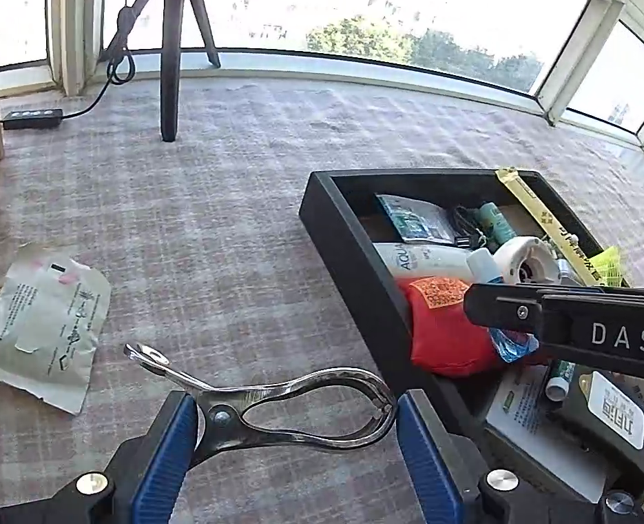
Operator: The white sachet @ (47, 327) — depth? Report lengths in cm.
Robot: It's roughly 20.5 cm from the lens.
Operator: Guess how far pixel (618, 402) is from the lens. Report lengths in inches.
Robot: I'd say 9.5 in.
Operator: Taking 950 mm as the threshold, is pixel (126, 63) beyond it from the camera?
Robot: No.
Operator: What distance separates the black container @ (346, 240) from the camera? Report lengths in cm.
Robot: Its depth is about 29.8 cm.
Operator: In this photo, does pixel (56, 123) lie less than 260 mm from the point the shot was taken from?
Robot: No.
